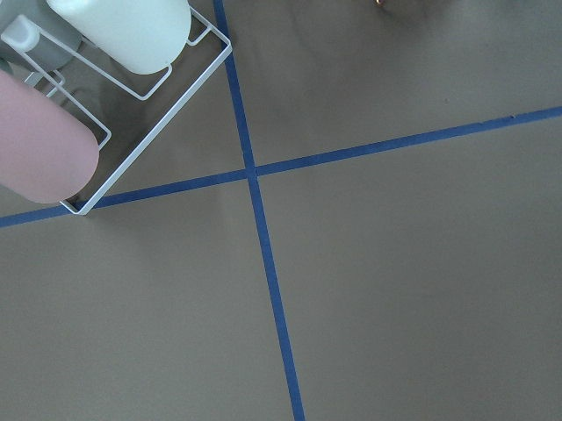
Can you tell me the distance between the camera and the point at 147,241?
0.406 m

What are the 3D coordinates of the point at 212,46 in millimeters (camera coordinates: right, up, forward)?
(-70, 170, 418)

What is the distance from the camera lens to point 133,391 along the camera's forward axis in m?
0.396

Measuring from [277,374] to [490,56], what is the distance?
0.383 m

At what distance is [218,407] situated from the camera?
1.293ft

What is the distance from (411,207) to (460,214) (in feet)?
0.159

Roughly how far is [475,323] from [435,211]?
0.375 feet

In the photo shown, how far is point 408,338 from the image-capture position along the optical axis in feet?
1.297

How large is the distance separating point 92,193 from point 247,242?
0.164 meters

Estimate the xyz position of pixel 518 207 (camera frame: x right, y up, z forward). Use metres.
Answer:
(0.234, 0.005, 0.402)

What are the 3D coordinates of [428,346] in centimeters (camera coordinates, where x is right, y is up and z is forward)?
(14.2, -13.0, 39.4)

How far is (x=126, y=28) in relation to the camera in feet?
0.945

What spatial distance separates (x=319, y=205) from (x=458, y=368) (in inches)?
8.14

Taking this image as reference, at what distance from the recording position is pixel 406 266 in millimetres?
400

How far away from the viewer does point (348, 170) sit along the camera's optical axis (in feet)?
1.338

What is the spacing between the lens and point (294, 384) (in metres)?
0.394

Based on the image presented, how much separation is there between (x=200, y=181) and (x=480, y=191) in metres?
0.278

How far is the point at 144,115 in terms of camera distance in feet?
1.360
